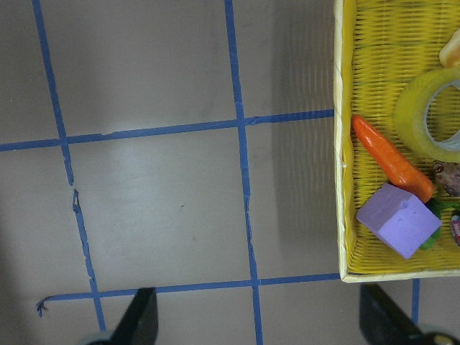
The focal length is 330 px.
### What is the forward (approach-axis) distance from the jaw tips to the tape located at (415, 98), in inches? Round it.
10 inches

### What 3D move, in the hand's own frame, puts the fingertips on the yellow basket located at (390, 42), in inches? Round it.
7 inches right; 8 inches up; 11 inches forward

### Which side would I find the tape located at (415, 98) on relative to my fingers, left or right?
right

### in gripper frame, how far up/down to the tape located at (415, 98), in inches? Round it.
5 inches up

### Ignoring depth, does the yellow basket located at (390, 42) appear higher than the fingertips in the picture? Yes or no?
yes

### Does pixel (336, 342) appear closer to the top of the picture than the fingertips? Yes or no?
no

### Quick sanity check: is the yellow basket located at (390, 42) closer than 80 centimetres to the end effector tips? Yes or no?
yes

